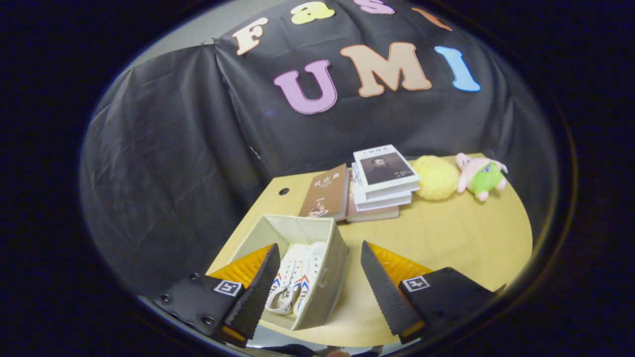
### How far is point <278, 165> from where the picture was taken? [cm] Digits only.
105.4

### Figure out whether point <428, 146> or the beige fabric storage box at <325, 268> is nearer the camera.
beige fabric storage box at <325, 268>

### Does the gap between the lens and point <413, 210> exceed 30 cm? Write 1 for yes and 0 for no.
1

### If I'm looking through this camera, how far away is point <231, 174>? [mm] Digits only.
867

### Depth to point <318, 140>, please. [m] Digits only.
0.875

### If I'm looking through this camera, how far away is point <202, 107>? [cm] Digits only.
62.7

